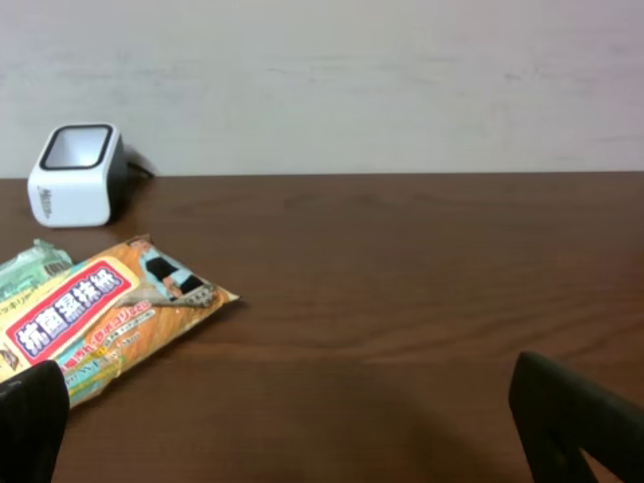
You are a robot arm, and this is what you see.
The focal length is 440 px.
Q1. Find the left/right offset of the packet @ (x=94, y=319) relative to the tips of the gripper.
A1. Left: 5.1 in

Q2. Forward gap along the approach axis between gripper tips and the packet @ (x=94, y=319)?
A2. About 6.9 in

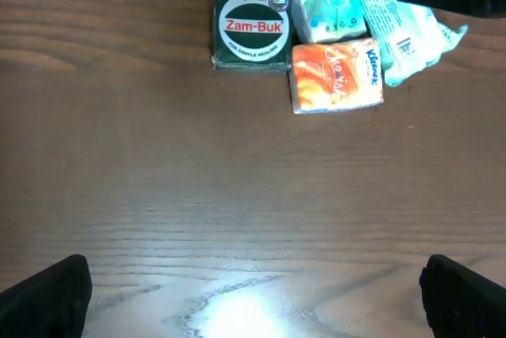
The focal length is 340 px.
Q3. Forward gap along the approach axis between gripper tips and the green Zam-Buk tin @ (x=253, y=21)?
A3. About 8.6 in

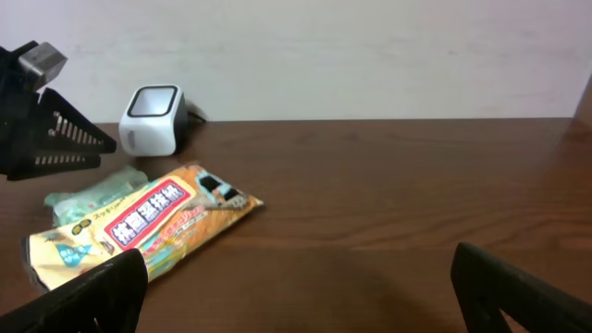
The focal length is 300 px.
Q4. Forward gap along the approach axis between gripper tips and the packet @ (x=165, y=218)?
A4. About 7.0 in

